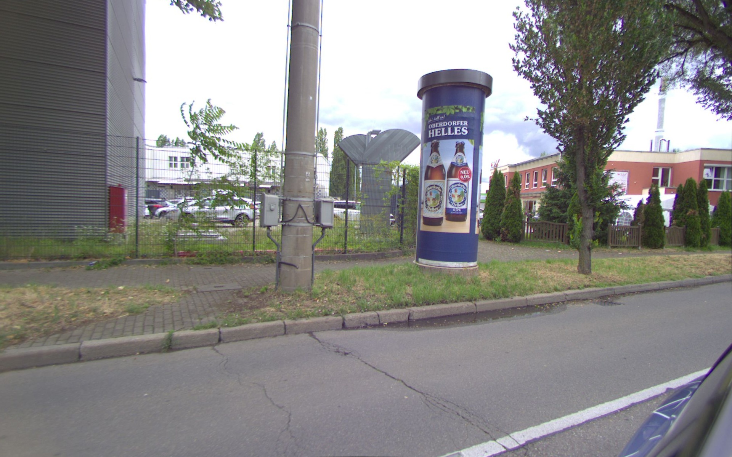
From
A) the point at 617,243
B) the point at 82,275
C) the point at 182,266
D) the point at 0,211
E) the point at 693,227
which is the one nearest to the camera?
the point at 82,275

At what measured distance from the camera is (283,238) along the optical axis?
20.5 ft

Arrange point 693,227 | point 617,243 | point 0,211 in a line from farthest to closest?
point 693,227 → point 617,243 → point 0,211

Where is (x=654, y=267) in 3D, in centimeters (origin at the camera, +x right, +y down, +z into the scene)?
(819, 116, 1059)

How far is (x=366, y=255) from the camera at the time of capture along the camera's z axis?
10620mm

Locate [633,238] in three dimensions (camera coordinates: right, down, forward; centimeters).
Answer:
(1278, 68, 1780)

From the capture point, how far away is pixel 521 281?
7712 mm

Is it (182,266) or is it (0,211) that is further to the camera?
(0,211)

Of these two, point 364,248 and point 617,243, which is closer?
point 364,248

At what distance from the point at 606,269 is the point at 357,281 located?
7.10 m

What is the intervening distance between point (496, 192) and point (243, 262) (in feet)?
44.5

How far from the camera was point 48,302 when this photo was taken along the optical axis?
4934 millimetres

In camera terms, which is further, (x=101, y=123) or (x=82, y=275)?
(x=101, y=123)

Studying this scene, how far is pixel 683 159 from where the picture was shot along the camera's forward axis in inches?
1257

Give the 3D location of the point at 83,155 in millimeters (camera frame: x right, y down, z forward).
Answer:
(-7352, -1743, 10019)

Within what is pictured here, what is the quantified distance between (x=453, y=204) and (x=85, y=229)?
907cm

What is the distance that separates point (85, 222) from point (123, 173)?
4.25 m

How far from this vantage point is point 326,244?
415 inches

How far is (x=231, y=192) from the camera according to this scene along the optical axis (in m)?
9.05

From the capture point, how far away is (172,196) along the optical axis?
8.44m

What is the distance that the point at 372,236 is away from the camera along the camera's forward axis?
1164 cm

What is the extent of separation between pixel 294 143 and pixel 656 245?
19.7 meters

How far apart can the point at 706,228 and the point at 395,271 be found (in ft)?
66.0
